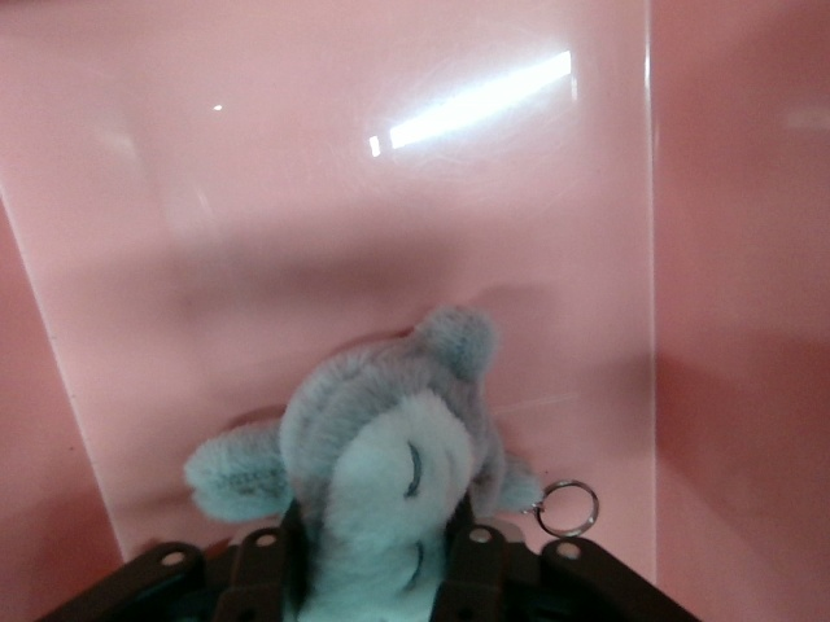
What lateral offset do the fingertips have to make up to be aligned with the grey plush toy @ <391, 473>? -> 0.4 cm right
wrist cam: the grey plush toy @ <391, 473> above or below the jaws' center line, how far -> 2.4 cm up
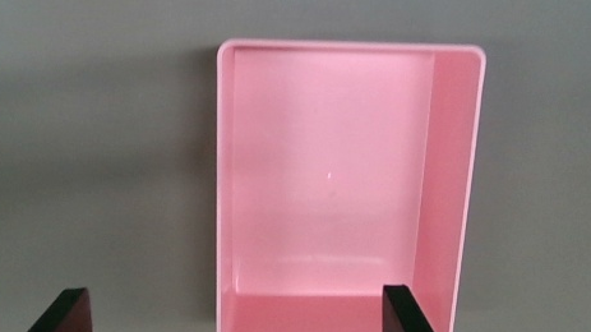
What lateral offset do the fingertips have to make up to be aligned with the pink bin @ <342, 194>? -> 9.9 cm right
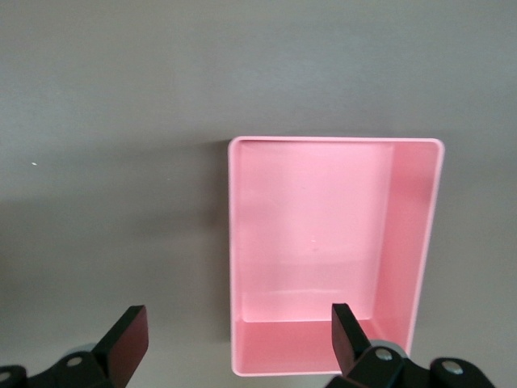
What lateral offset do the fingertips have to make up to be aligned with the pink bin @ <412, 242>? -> 21.3 cm right
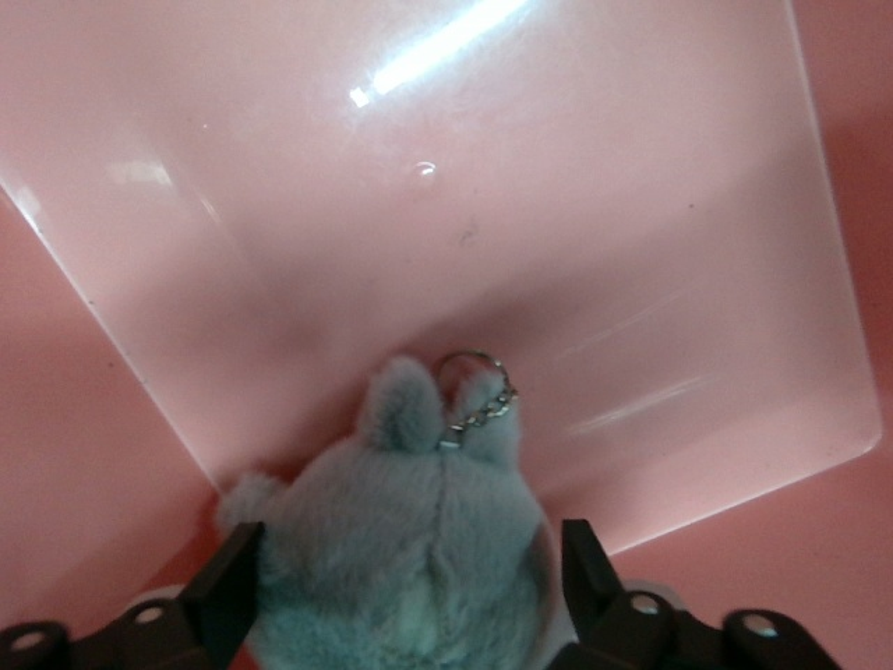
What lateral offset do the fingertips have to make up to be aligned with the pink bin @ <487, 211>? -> 2.2 cm right
